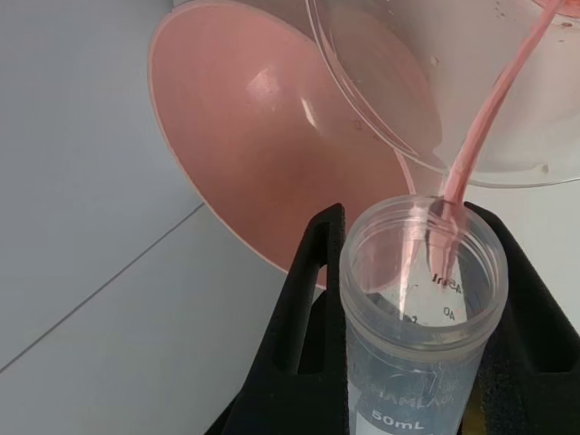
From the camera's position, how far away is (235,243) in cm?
54.0

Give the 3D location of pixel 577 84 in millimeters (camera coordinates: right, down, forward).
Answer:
(119, -56, 192)

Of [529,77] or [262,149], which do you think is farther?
[262,149]

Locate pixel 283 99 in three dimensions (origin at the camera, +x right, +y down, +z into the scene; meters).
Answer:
(-0.002, -0.065, 0.279)

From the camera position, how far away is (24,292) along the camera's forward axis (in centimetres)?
34.1

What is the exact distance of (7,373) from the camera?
1.186ft

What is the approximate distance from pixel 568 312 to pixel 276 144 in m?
0.198

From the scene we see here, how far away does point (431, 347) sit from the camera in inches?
3.24

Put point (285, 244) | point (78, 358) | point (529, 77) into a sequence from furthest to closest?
point (78, 358)
point (285, 244)
point (529, 77)

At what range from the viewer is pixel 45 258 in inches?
13.44

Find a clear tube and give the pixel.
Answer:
(419, 326)

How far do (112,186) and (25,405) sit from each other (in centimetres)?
17.6

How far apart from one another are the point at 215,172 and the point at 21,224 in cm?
12.0

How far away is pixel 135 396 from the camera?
0.507m

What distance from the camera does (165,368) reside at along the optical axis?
53.1 centimetres

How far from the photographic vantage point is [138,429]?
1.762 ft

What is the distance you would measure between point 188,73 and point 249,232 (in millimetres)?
91

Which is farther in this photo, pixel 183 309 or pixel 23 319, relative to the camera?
pixel 183 309
